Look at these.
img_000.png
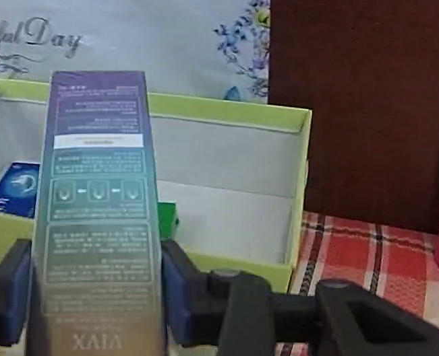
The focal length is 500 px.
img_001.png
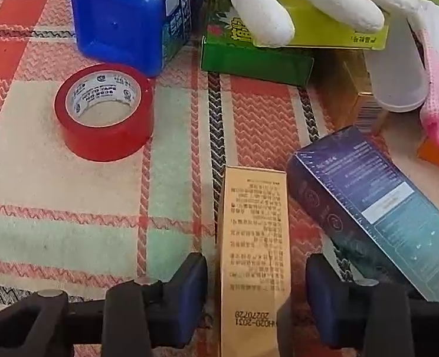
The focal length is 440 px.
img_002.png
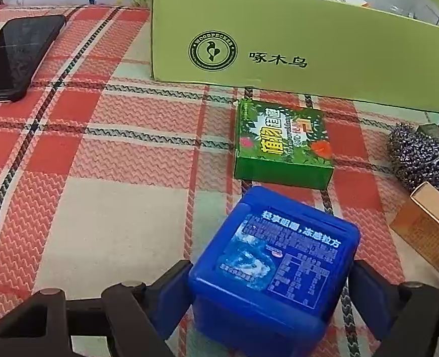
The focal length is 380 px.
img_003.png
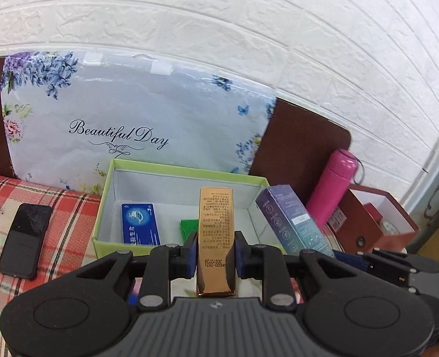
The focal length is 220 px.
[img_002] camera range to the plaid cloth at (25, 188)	21.1 centimeters
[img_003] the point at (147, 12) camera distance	24.2 centimeters
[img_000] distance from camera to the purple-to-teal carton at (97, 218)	13.5 centimeters
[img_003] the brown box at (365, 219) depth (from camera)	40.2 centimeters
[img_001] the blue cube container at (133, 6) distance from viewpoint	19.3 centimeters
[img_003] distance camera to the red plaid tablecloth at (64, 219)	30.2 centimeters
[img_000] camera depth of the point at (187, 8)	35.4 centimeters
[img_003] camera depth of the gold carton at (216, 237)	13.3 centimeters
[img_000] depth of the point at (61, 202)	13.7 centimeters
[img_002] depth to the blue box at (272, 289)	12.0 centimeters
